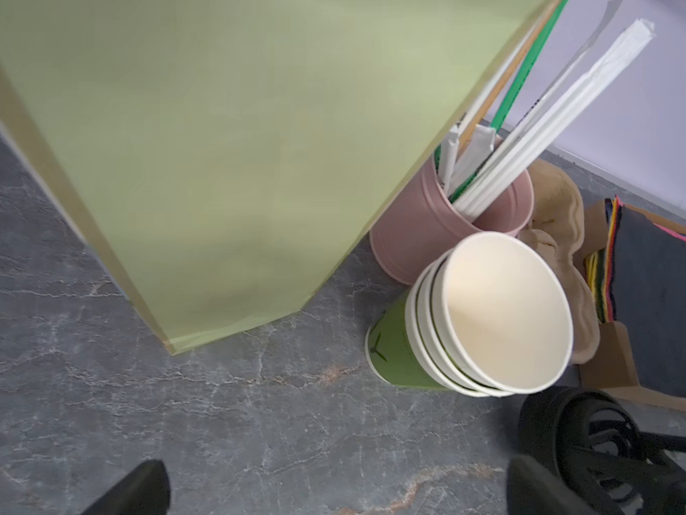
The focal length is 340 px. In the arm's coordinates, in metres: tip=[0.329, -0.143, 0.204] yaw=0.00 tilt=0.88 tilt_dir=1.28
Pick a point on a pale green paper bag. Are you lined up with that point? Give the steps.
Pale green paper bag: pixel (230, 142)
Going straight down, the gripper lands at: (243, 447)
Offset right in the picture ≈ -0.034 m
Offset up in the picture ≈ 0.073 m
Picture right, in the arm's axes = (cos(yaw), sin(yaw)) = (cos(0.00), sin(0.00)) = (1.000, 0.000)
Picture up, in the arm's axes = (-sin(yaw), cos(yaw)) = (0.000, 1.000)
Move = offset right * picture right + offset up * picture up = -0.034 * (1.000, 0.000) + 0.073 * (0.000, 1.000) = (-0.034, 0.073) m
Target = tip + move = (0.329, -0.143) + (-0.034, 0.073) = (0.295, -0.070) m
Distance to move = sqrt((-0.034)^2 + 0.073^2) = 0.081 m
Lined up (within 0.02 m)? 0.081 >= 0.02, so no
